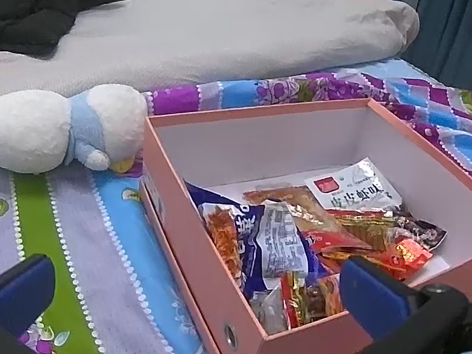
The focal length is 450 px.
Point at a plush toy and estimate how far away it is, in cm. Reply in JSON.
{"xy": [23, 131], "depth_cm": 51.7}
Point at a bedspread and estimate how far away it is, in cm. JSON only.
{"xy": [116, 318], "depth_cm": 40.9}
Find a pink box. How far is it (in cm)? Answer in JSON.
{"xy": [230, 152], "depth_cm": 58.0}
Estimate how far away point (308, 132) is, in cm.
61.1
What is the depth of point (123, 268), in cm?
46.5
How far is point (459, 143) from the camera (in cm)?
75.0
